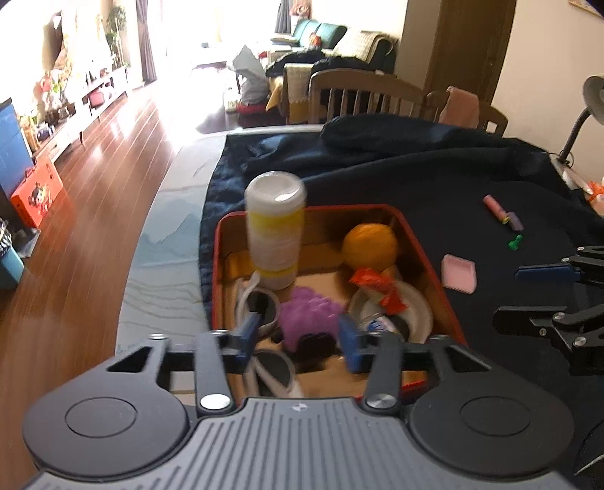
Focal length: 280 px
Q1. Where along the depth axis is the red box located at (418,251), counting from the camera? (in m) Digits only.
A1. 0.249

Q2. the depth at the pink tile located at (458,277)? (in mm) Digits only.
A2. 301

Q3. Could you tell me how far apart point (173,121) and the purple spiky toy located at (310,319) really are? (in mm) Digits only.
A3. 2888

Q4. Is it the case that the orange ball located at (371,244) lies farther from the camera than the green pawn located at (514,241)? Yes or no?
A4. No.

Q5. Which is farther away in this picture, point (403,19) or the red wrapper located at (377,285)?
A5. point (403,19)

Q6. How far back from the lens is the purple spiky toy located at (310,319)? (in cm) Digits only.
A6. 20.6

